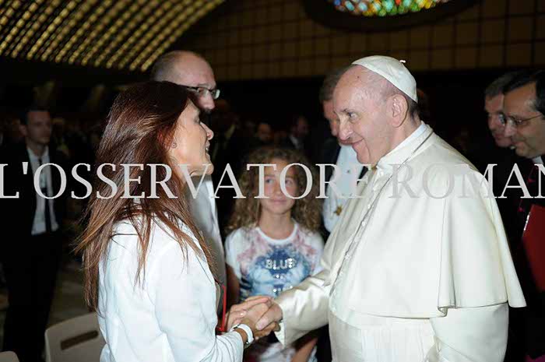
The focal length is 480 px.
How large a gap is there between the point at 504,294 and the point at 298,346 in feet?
4.48

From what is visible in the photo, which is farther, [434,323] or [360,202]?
[360,202]

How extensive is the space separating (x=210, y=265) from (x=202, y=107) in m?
1.34

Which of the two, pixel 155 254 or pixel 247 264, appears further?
pixel 247 264

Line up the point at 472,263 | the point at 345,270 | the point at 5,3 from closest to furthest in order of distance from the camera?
the point at 472,263, the point at 345,270, the point at 5,3

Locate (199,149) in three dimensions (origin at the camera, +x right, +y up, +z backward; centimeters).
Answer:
(-24, 10, -157)

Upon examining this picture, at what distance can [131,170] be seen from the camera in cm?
140

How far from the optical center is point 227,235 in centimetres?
294

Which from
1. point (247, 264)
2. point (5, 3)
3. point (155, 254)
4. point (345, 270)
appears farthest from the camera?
point (5, 3)

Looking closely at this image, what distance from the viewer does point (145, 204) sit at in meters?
1.40

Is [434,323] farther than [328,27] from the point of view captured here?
No

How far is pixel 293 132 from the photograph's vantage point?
10898 mm

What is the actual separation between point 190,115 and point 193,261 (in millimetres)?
492

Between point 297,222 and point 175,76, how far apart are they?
44.7 inches

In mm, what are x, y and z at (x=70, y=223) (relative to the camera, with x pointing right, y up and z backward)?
(-2831, -589, -6688)

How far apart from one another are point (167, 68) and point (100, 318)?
150 cm

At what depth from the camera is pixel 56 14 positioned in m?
21.9

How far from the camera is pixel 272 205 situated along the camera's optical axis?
2842 mm

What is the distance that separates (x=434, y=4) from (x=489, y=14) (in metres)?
1.92

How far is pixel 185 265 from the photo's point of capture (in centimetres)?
131

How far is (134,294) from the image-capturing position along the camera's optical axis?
132cm

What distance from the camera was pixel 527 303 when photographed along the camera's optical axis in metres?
2.27

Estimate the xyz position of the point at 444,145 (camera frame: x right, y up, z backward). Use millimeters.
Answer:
(693, 145, -1926)
